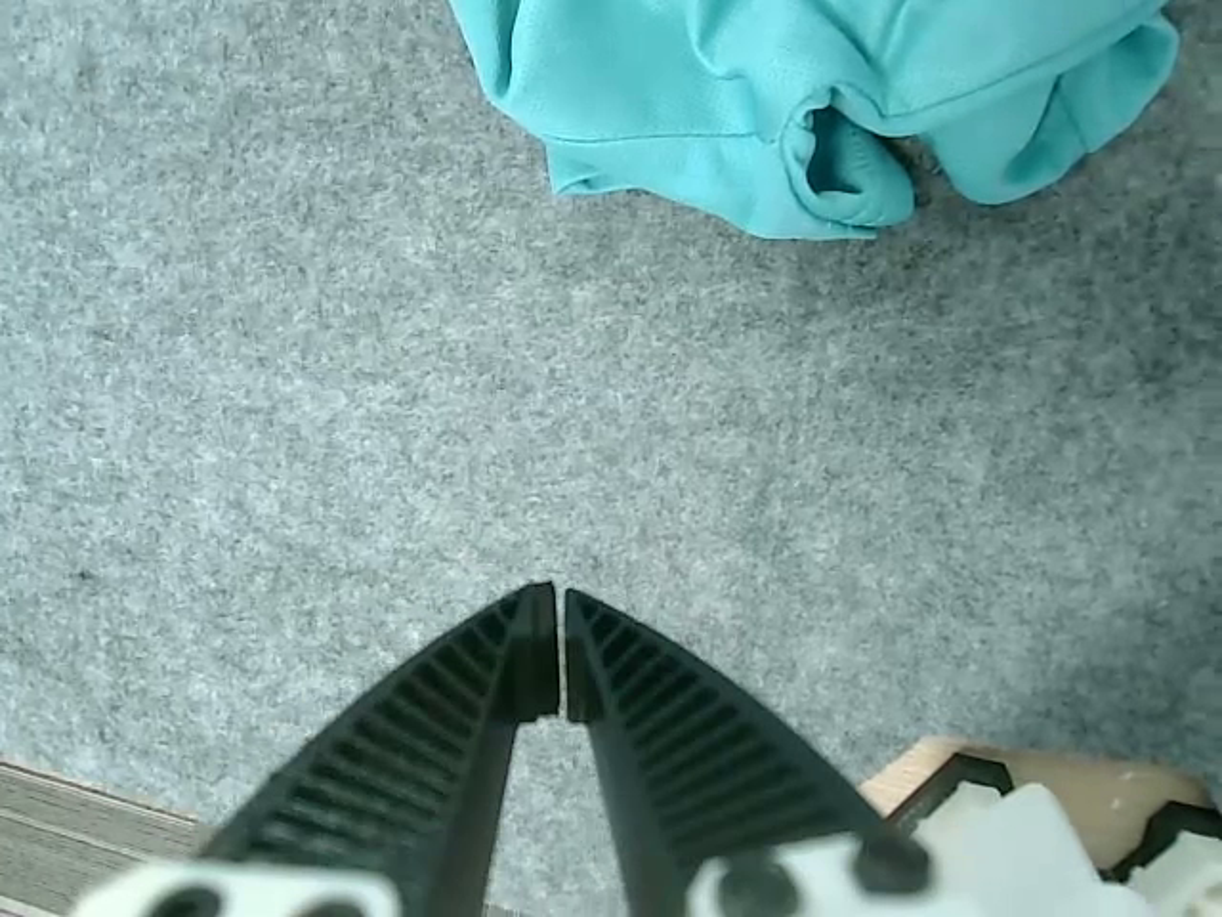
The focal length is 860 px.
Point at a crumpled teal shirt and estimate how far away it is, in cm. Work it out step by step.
Position in the image: (764, 86)
Edge pixels: (512, 120), (1135, 120)
Apparent size = 1135 - 512 = 623 px
Actual size ≈ 14.1 cm
Depth = focal length × actual size / apparent size = 860 × 14.1 / 623 = 19.5 cm
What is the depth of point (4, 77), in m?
0.268
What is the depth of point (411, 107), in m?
0.242
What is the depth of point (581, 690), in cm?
11.5
